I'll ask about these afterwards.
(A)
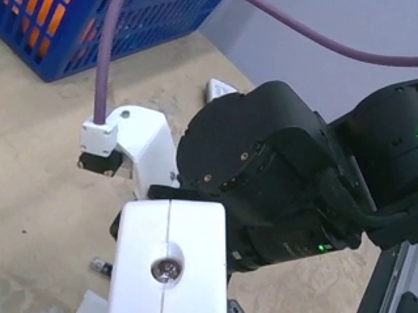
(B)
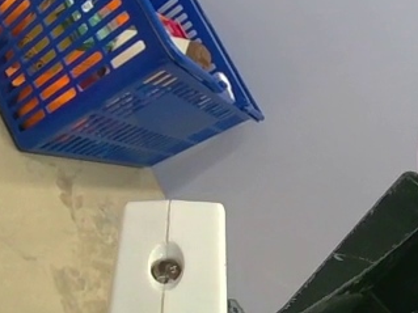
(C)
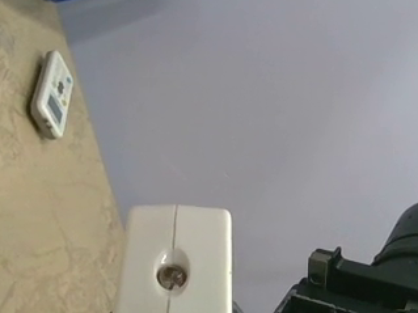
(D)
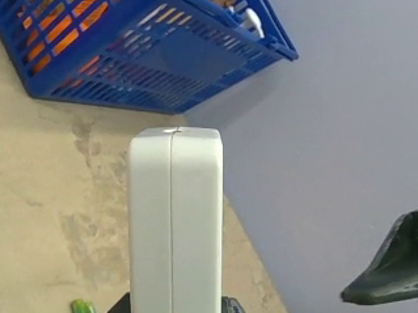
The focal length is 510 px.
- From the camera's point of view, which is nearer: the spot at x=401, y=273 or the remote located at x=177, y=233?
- the remote located at x=177, y=233
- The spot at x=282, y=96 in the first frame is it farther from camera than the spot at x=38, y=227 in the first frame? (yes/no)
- no
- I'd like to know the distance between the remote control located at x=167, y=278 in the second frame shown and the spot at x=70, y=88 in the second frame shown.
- 0.458 m
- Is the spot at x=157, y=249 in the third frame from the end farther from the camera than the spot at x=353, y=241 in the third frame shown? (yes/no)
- no
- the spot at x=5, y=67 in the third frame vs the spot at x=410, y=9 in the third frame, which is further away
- the spot at x=410, y=9 in the third frame
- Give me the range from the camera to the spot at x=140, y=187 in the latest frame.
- 0.101 m
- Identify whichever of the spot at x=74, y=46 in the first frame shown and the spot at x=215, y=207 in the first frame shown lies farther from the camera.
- the spot at x=74, y=46 in the first frame shown
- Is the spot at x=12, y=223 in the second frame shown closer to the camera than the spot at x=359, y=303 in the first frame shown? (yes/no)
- yes
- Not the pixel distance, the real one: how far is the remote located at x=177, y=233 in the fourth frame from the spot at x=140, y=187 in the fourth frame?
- 0.012 m
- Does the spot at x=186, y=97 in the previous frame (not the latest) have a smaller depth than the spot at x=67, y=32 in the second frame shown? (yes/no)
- no
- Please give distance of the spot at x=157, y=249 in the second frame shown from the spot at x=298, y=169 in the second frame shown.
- 0.766 m
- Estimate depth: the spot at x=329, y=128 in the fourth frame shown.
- 0.795 m
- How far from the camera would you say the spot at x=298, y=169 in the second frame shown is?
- 0.837 m
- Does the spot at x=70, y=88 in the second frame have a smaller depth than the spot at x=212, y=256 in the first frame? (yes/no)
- no
